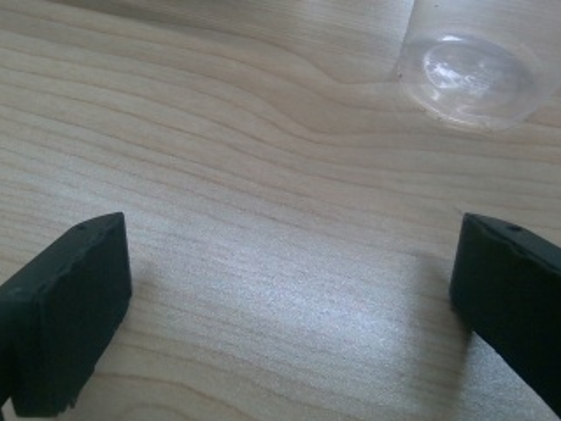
farther item, pixel (x=184, y=353) vs pixel (x=458, y=148) ... pixel (x=458, y=148)
Euclidean pixel (x=458, y=148)–pixel (x=184, y=353) (metres) ... 0.10
pixel (x=363, y=118) depth (from camera) (metres) ... 0.13
pixel (x=428, y=21) or pixel (x=83, y=272) nearer camera ... pixel (x=83, y=272)
camera depth of pixel (x=449, y=204) (metres) ... 0.12
